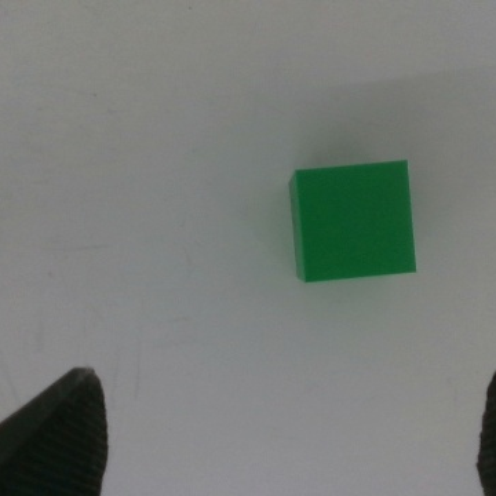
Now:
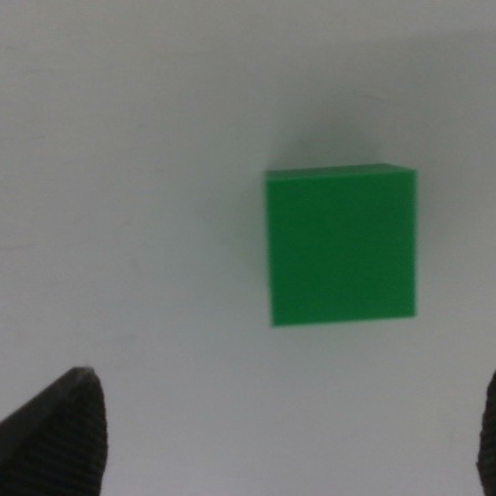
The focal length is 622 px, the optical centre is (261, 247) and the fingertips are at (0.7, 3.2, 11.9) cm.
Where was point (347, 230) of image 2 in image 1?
[359, 205]
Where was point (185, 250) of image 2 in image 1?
[228, 245]
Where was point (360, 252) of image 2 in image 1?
[370, 222]
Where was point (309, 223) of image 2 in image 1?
[330, 201]
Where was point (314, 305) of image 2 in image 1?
[337, 263]
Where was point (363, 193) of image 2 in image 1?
[369, 177]
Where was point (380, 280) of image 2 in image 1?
[387, 244]
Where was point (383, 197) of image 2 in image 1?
[385, 180]
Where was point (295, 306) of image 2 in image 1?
[322, 265]
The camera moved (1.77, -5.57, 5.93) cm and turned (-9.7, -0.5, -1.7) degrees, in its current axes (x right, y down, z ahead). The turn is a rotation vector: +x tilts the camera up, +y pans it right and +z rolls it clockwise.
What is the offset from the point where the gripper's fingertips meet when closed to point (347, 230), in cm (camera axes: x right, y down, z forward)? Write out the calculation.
Match in image 1: (359, 205)
Lens distortion: small
Without the rotation = (359, 205) rotated by (9.7, 0.5, 1.7) degrees = (370, 100)
Parallax in y = 100 - 230 = -130 px
Pixels from centre = 100 - 247 = -147 px
Depth = (focal length · move down - pixels from centre · move ahead) / parallax = (622 · (-5.57) - (-147) · 5.93) / (-130) = (-3464.54 - (-871.71)) / (-130) = -2592.83 / (-130) = 19.9 cm
Right of the camera = (x - centre x) · depth / focal length = (347 - 261) · 19.9 / 622 = 2.8 cm
Down from the camera = (y - centre y) · depth / focal length = (230 - 247) · 19.9 / 622 = -0.5 cm
From the fingertips = (right, down, depth) - fingertips = (2.8, -0.5, 19.9) - (0.7, 3.2, 11.9) = (2.1, -3.7, 8.0) cm
Would closing now pinch that exact spot? no
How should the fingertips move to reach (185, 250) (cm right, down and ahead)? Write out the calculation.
Match in image 1: (228, 245)
Lens distortion: small
Without the rotation = (228, 245) rotated by (9.7, 0.5, 1.7) degrees = (235, 138)
Parallax in y = 138 - 250 = -112 px
Pixels from centre = 138 - 247 = -109 px
Depth = (focal length · move down - pixels from centre · move ahead) / parallax = (622 · (-5.57) - (-109) · 5.93) / (-112) = (-3464.54 - (-646.37)) / (-112) = -2818.17 / (-112) = 25.2 cm
Right of the camera = (x - centre x) · depth / focal length = (185 - 261) · 25.2 / 622 = -3.1 cm
Down from the camera = (y - centre y) · depth / focal length = (250 - 247) · 25.2 / 622 = 0.1 cm
From the fingertips = (right, down, depth) - fingertips = (-3.1, 0.1, 25.2) - (0.7, 3.2, 11.9) = (-3.8, -3.1, 13.3) cm
Would closing now pinch that exact spot? no
